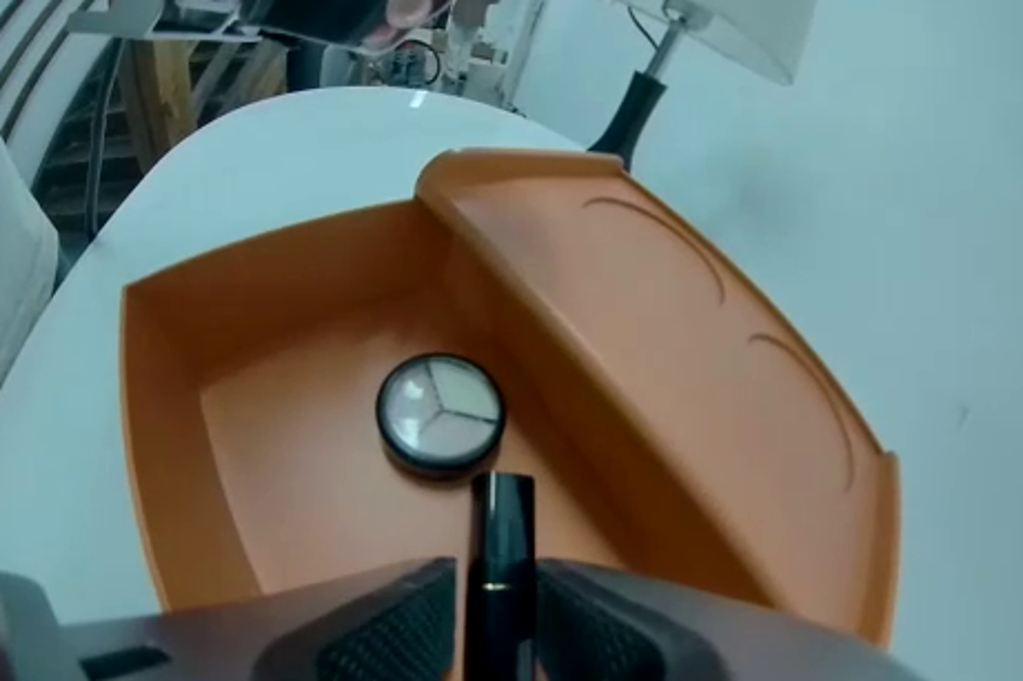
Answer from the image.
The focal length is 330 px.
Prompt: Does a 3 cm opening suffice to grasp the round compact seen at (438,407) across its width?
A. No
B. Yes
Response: A

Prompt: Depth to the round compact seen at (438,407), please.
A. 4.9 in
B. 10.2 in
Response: A

